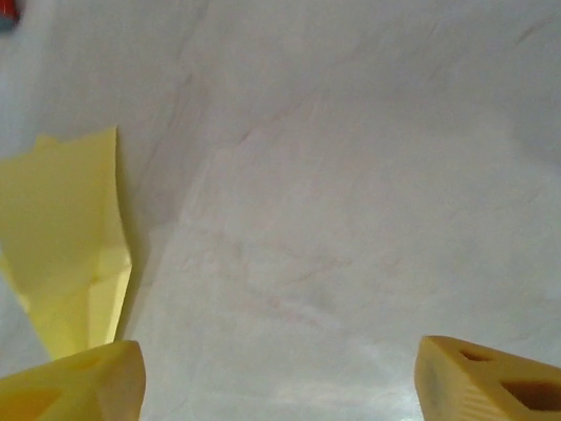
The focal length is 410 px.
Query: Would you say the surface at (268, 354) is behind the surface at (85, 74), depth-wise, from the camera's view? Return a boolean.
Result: False
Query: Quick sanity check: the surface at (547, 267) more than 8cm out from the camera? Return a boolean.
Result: True
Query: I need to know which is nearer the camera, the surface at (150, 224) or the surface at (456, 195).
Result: The surface at (456, 195)
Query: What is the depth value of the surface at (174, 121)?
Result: 24.9cm
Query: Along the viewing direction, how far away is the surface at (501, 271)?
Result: 16.9cm
